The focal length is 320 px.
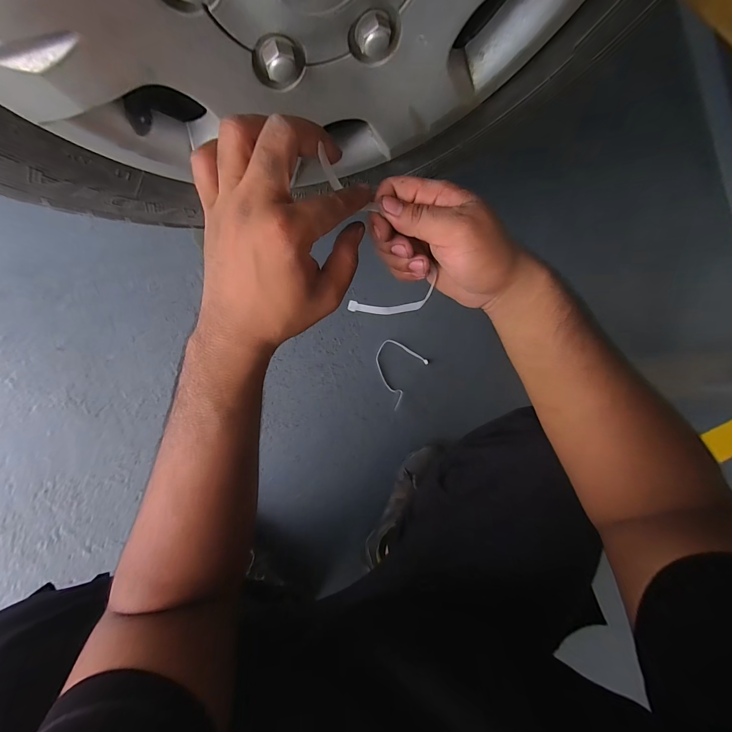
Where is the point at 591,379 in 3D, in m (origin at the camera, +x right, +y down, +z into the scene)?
(0.171, 0.011, 0.244)

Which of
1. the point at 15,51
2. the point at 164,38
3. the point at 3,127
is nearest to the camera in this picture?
the point at 15,51

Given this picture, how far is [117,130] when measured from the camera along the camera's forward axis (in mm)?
246

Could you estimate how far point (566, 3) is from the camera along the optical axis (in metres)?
0.24

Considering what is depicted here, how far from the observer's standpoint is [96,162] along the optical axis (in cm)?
26.2

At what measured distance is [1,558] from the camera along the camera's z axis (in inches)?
20.56

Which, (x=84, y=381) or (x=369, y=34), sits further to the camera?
(x=84, y=381)

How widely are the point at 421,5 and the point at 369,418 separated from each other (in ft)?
1.98

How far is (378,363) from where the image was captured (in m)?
0.70

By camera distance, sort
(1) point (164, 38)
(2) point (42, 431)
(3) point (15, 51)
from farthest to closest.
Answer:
(2) point (42, 431), (1) point (164, 38), (3) point (15, 51)

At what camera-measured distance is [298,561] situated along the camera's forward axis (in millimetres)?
640

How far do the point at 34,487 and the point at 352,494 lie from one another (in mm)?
552

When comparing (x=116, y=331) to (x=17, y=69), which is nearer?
(x=17, y=69)

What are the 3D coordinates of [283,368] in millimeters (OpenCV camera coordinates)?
(-168, 6, 655)

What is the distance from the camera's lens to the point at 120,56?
0.608ft

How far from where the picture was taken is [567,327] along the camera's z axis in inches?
9.40

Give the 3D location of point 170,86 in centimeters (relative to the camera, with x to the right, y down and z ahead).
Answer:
(-12.9, -18.4, 21.1)

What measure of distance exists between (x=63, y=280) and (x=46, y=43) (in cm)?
55.2

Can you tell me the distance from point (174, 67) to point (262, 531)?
0.67 metres

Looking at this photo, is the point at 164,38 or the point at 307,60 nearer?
the point at 164,38

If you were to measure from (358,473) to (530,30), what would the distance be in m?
0.69

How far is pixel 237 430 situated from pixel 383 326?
498mm

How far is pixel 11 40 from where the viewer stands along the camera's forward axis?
0.524 ft
